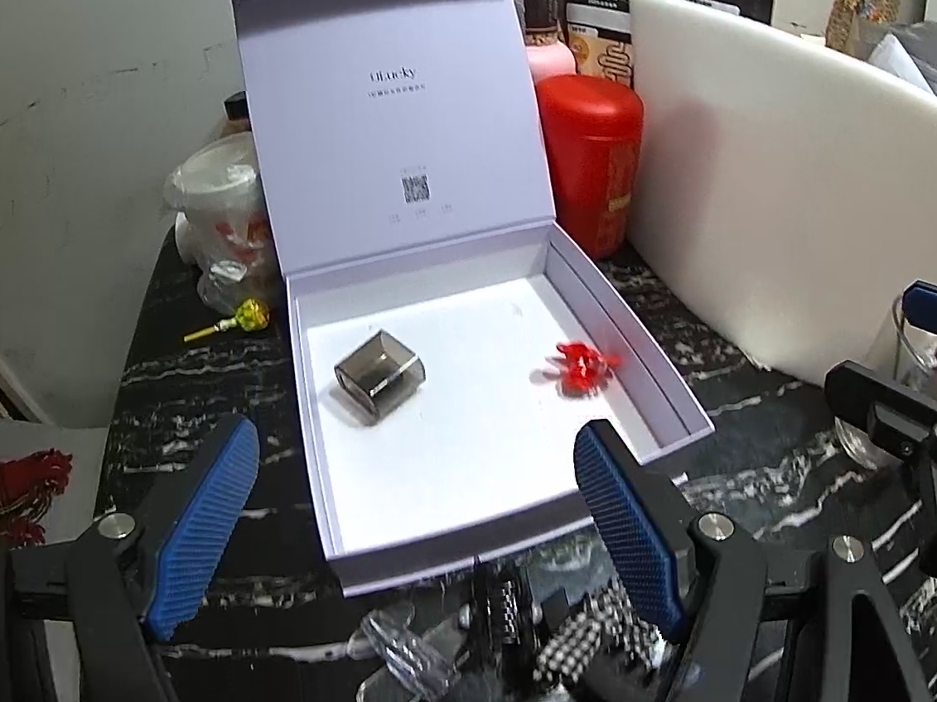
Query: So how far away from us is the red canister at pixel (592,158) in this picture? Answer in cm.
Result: 38.2 centimetres from the camera.
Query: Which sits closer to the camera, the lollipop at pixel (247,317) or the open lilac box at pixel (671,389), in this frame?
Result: The open lilac box is closer to the camera.
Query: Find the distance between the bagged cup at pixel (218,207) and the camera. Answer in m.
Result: Its depth is about 0.366 metres.
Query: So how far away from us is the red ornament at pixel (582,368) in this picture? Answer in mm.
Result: Depth: 336 millimetres.
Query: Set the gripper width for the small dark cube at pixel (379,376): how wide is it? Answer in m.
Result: Roughly 0.050 metres.
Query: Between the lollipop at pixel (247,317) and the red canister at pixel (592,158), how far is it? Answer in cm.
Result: 31.0 centimetres or so.
